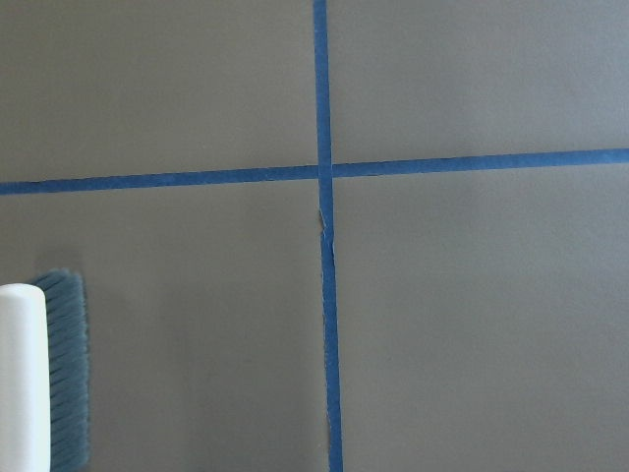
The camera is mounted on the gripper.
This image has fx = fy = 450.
Point x=83, y=312 — depth?
Answer:
approximately 13.7 in
Would you say point x=380, y=49 is behind the brush at x=34, y=383, depth-wise, from the camera's view? Write 1 for yes and 0 for no.
Answer:
1
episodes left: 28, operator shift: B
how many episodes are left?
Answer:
There are 28 episodes left.
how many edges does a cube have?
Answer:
12 edges
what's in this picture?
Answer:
A plain grey surface is divided by crossing strips of blue tape, with a white object with grey-blue bristles at the left edge.
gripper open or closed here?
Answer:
Can't tell, no gripper fingers are clearly visible in the photo.
How far back from the lens is point x=341, y=148?
Answer:
approximately 13.3 in
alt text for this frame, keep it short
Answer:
Blue tape cross on a grey surface
How far apart, point to point, are point x=293, y=339 and point x=380, y=49?
Answer:
approximately 8.9 in
